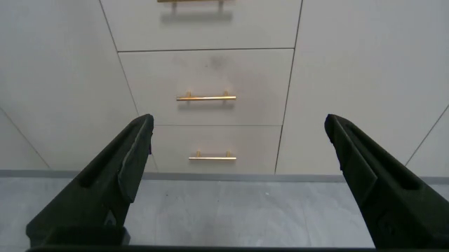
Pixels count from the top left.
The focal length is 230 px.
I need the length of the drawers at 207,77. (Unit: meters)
0.395 meters.
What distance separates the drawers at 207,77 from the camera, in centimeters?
56.5 centimeters.
